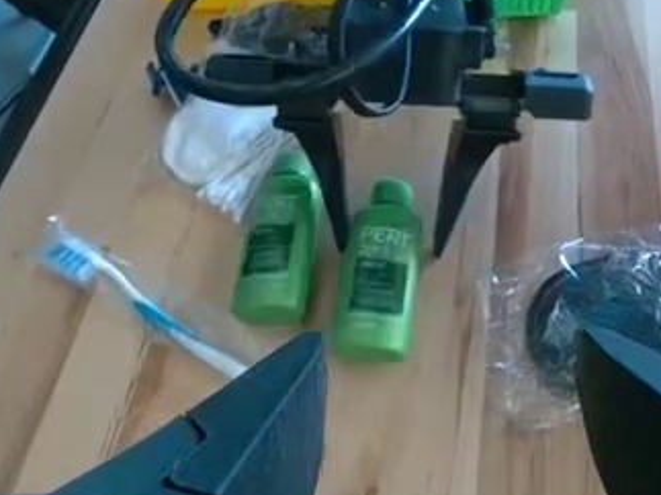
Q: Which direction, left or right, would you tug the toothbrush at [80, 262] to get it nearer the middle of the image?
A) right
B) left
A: A
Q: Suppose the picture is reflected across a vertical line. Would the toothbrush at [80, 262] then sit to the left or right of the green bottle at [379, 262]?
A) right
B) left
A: A
